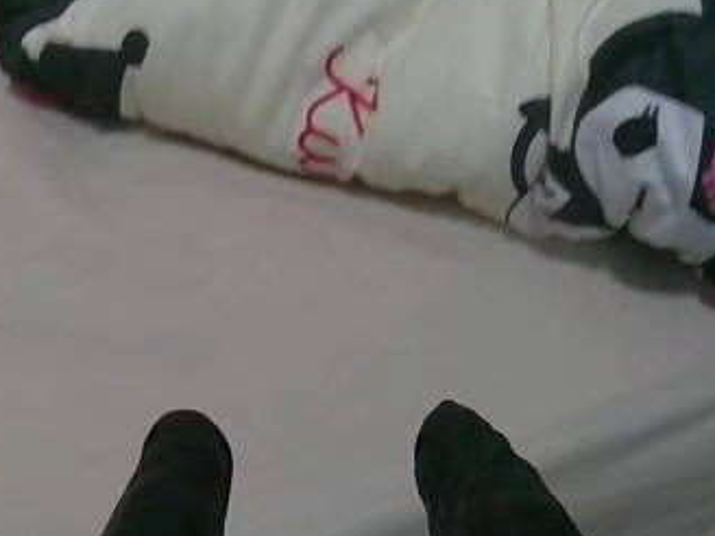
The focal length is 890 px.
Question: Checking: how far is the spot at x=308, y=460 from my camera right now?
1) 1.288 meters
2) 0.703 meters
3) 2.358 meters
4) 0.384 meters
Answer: 4) 0.384 meters

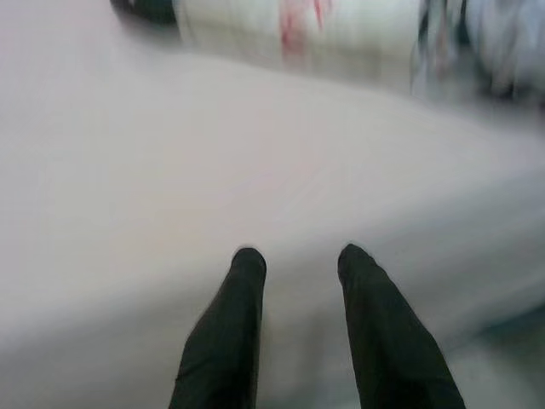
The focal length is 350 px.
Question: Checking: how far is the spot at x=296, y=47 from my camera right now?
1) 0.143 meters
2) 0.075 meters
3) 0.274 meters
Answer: 3) 0.274 meters

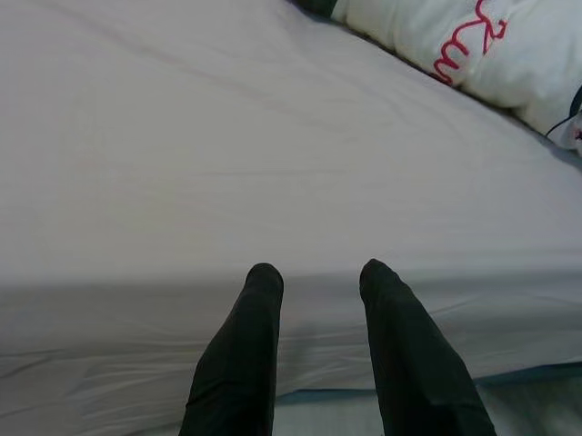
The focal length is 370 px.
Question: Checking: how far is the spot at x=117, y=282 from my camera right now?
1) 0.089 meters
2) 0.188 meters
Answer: 2) 0.188 meters

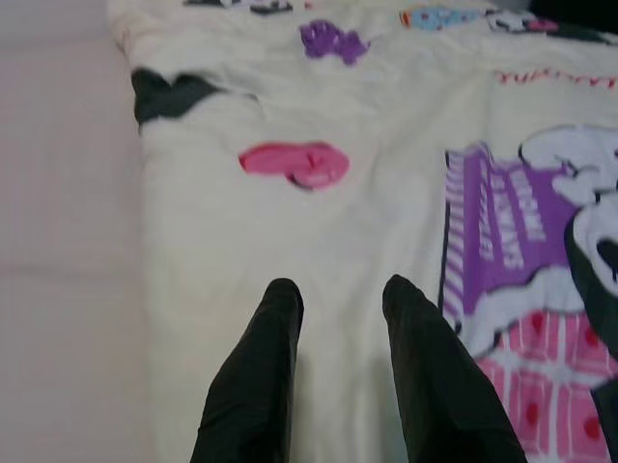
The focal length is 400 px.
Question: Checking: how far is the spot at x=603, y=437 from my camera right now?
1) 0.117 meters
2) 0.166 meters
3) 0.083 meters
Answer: 2) 0.166 meters

